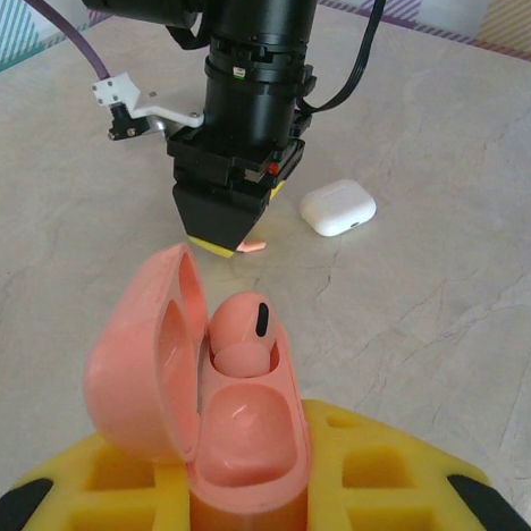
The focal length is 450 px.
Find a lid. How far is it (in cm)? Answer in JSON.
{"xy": [141, 374], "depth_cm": 5.9}
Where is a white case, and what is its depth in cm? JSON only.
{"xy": [335, 208], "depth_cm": 35.8}
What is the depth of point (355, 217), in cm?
35.8
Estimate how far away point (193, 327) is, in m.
0.097
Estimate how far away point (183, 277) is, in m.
0.101
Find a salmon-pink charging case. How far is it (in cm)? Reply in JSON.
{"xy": [242, 443], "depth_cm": 7.4}
